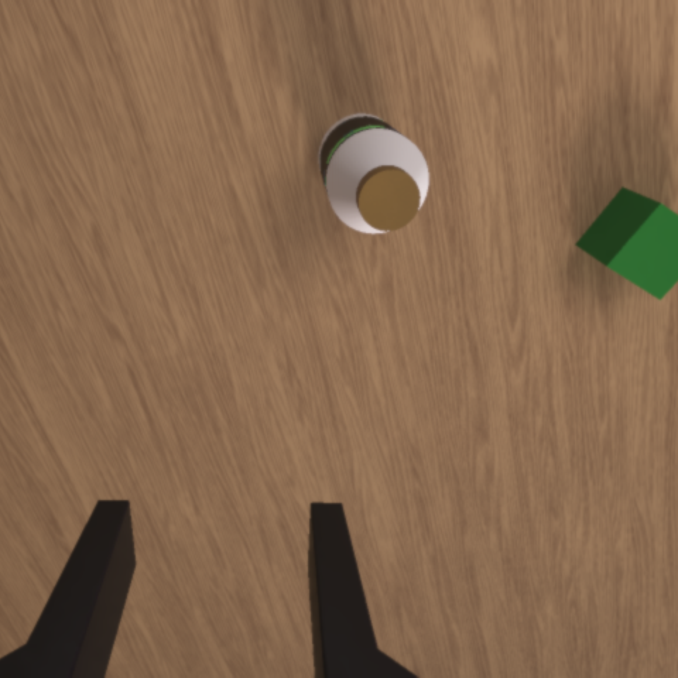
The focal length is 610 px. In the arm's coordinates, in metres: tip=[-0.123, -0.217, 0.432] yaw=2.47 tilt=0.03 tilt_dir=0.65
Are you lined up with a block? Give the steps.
Block: pixel (644, 242)
Where the gripper would land: (264, 178)
Error right in the image ~ 0.242 m
Error up in the image ~ -0.028 m
Image right, in the arm's axes = (cos(yaw), sin(yaw)) = (cos(2.47), sin(2.47)) = (-0.783, 0.622)
Image up, in the arm's axes = (-sin(yaw), cos(yaw)) = (-0.622, -0.783)
Move = error right * image right + error up * image up = 0.242 * (-0.783, 0.622) + (-0.028) * (-0.622, -0.783) = (-0.172, 0.172) m
New position = tip + move = (-0.123, -0.217) + (-0.172, 0.172) = (-0.295, -0.045) m
Length of the move = sqrt((-0.172)**2 + 0.172**2) = 0.243 m
Lined up (within 0.02 m)? 0.243 >= 0.02, so no
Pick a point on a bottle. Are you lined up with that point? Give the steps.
Bottle: pixel (372, 174)
Where the gripper would land: (264, 178)
Error right in the image ~ 0.055 m
Error up in the image ~ 0.027 m
Image right, in the arm's axes = (cos(yaw), sin(yaw)) = (cos(2.47), sin(2.47)) = (-0.783, 0.622)
Image up, in the arm's axes = (-sin(yaw), cos(yaw)) = (-0.622, -0.783)
Move = error right * image right + error up * image up = 0.055 * (-0.783, 0.622) + 0.027 * (-0.622, -0.783) = (-0.060, 0.013) m
New position = tip + move = (-0.123, -0.217) + (-0.060, 0.013) = (-0.183, -0.204) m
Length of the move = sqrt((-0.060)**2 + 0.013**2) = 0.061 m
Lined up (within 0.02 m)? 0.061 >= 0.02, so no
